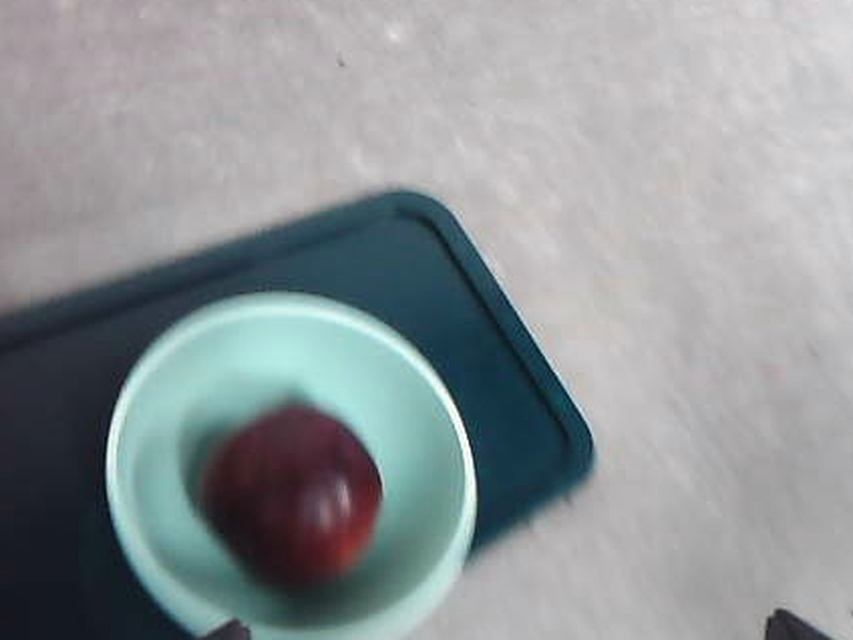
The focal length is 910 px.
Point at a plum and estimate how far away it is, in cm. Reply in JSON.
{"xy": [296, 496], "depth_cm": 30.0}
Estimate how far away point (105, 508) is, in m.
0.328
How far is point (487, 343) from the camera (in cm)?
42.4
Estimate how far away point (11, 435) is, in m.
0.323
